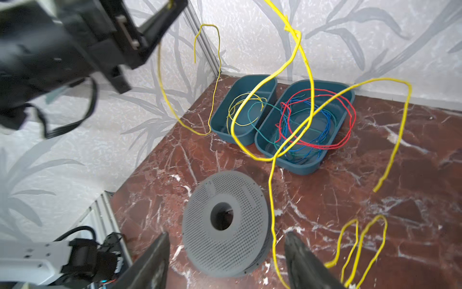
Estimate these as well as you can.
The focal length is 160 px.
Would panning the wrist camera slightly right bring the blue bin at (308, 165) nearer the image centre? yes
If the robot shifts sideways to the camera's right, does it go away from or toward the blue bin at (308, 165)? toward
